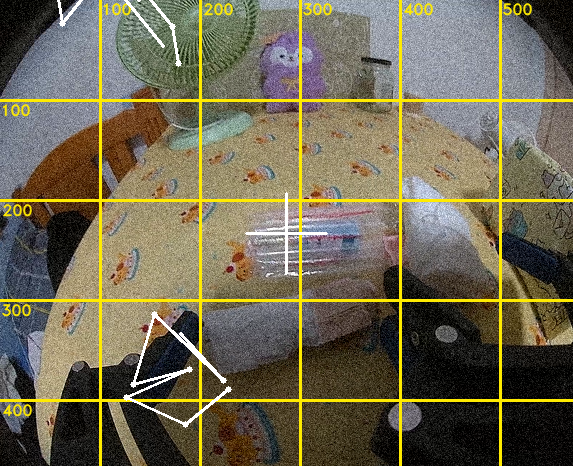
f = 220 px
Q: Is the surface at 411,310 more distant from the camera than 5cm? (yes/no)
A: yes
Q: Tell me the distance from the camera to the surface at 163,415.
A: That's 8.2cm.
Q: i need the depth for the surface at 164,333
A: About 11.7cm.
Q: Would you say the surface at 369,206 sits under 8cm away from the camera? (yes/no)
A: no
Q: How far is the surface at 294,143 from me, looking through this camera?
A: Somewhere near 27.8cm.
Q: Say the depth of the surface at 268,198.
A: The depth is 19.6cm.
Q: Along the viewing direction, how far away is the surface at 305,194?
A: Around 19.7cm.
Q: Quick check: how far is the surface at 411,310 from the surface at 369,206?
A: Best guess: 13.1cm.
